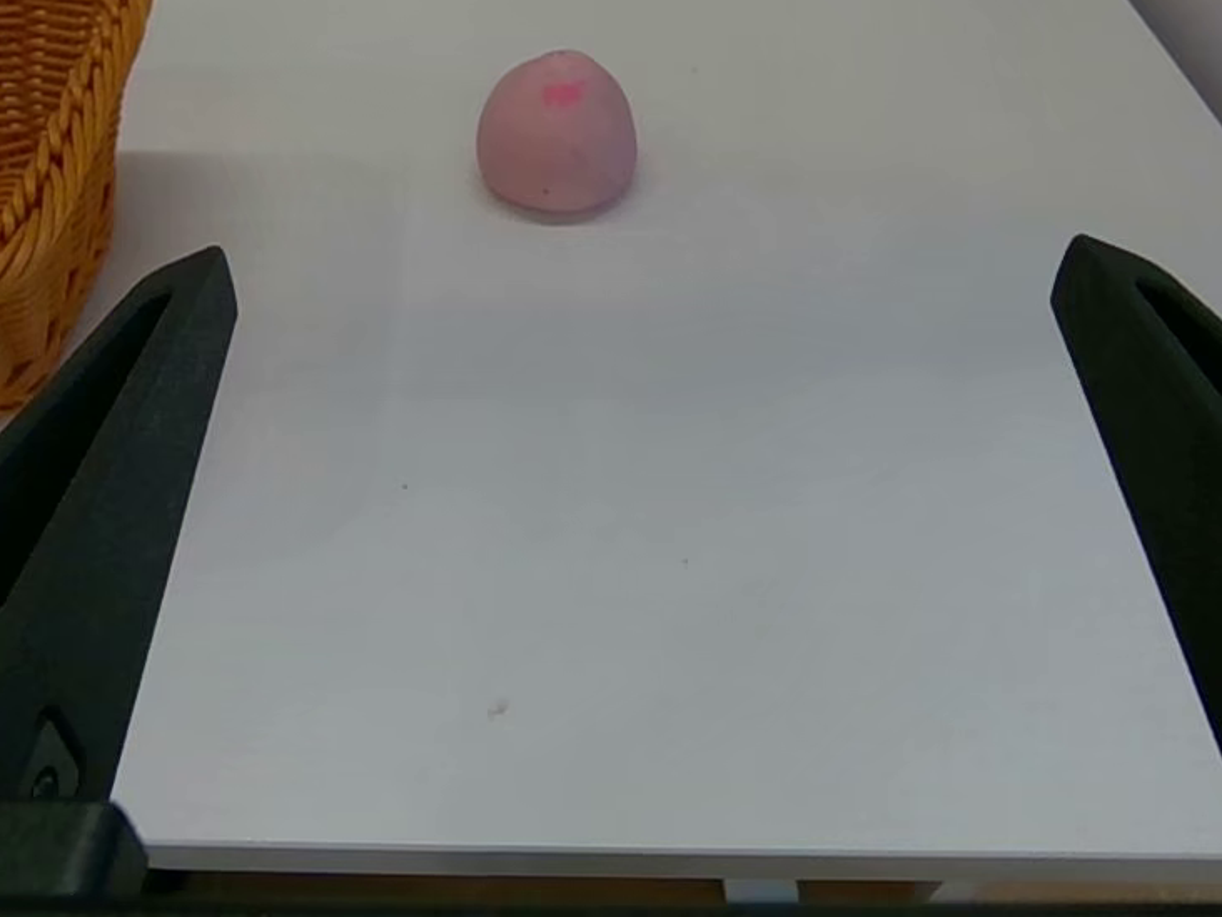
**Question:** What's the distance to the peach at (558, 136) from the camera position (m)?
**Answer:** Looks like 0.376 m.

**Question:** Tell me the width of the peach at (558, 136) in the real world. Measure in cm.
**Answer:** Probably around 5.8 cm.

